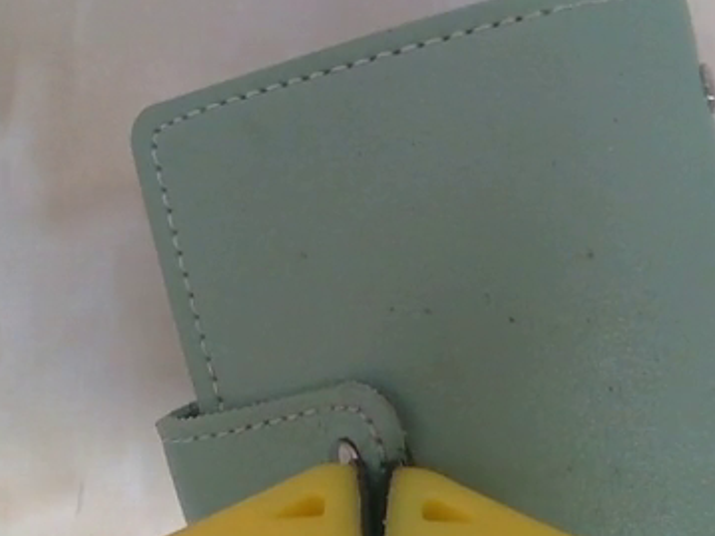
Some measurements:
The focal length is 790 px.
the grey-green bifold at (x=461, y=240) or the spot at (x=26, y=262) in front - The grey-green bifold at (x=461, y=240)
